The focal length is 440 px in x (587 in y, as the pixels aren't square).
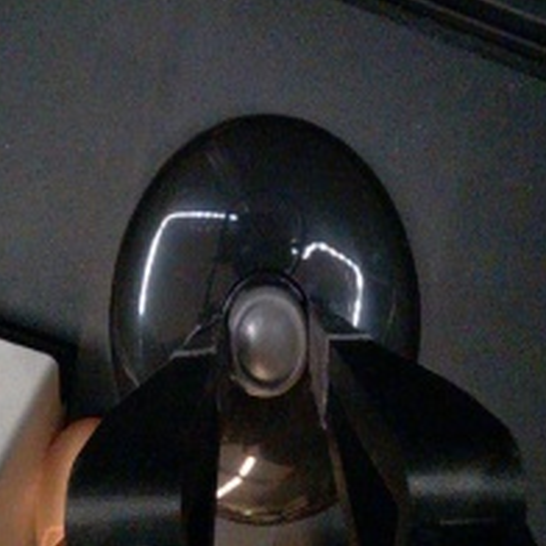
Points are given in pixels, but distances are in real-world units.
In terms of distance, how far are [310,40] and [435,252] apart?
0.275 ft

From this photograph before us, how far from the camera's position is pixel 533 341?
191 millimetres

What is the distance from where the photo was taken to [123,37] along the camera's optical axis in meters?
0.18

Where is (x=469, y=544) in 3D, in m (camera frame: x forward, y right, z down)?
(0.072, 0.032, 0.033)

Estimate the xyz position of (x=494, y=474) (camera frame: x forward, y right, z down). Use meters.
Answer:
(0.074, 0.037, 0.025)

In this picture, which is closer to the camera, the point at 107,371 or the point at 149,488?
the point at 149,488

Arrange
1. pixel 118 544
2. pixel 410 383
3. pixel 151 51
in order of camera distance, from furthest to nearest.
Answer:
pixel 151 51 > pixel 410 383 > pixel 118 544

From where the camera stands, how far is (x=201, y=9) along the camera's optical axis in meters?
0.18

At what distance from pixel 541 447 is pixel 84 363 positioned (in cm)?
19.7

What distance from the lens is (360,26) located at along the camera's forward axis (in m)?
0.18

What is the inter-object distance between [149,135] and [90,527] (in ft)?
0.44

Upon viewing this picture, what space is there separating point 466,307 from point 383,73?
81 millimetres

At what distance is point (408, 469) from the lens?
73 millimetres

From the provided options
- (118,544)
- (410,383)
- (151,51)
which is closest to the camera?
(118,544)

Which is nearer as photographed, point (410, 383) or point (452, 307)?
point (410, 383)

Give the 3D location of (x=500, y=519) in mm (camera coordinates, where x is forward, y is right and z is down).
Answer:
(74, 38, 31)

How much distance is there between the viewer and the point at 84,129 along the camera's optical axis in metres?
0.18

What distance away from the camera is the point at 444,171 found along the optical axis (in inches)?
7.31

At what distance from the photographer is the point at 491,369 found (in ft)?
0.62

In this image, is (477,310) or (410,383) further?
(477,310)

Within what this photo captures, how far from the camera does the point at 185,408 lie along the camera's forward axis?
0.09m

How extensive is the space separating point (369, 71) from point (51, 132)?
13.2 centimetres

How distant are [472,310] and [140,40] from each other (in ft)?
0.53
